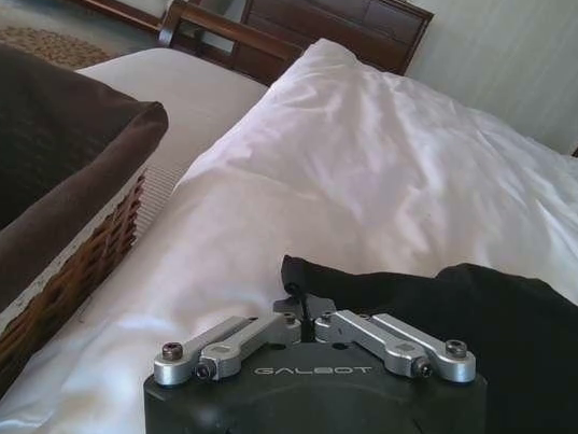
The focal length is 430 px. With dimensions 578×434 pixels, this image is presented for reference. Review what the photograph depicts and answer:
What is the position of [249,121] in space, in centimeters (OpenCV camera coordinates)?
(-4.8, -11.5, 50.7)

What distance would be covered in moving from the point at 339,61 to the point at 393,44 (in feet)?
5.765

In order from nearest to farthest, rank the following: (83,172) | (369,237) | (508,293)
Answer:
(83,172) < (508,293) < (369,237)

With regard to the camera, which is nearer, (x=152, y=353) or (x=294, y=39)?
(x=152, y=353)

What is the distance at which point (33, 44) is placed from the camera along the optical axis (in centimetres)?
213.4

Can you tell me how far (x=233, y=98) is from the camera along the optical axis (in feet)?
3.777

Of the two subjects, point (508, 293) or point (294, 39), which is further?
point (294, 39)

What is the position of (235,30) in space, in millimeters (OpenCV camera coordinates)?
(-179, -618, 1386)

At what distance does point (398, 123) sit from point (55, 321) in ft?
2.271

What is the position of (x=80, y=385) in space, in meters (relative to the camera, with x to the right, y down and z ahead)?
(-0.080, 0.064, 0.160)

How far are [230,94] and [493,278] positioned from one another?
0.973 meters

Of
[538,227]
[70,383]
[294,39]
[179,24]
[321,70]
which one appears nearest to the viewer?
[70,383]

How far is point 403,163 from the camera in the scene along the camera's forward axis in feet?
1.908

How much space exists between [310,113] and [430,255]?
26.6cm

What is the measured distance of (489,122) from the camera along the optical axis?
1.274 m

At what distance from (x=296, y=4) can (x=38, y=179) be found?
262.6cm

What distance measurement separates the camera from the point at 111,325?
0.610 ft

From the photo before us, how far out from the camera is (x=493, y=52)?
9.993 feet

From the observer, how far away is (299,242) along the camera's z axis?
0.946 ft

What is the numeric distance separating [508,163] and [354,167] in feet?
1.676

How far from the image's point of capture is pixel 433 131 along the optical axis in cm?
82.6

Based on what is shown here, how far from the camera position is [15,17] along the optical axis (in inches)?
93.32

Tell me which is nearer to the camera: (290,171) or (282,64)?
(290,171)
